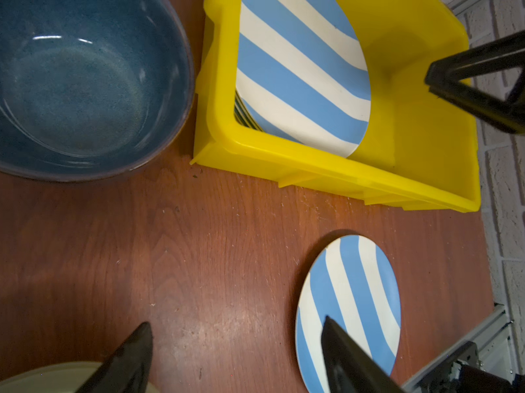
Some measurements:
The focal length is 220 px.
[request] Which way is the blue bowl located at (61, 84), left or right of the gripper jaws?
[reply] left
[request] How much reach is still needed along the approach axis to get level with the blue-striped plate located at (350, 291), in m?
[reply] roughly 0.15 meters
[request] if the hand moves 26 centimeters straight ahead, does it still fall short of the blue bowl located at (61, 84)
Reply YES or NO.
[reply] NO
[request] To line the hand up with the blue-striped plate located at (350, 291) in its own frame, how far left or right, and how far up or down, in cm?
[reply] right: 15 centimeters and down: 14 centimeters
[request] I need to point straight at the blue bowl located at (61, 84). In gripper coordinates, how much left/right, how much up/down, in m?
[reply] left: 0.13 meters and up: 0.09 meters
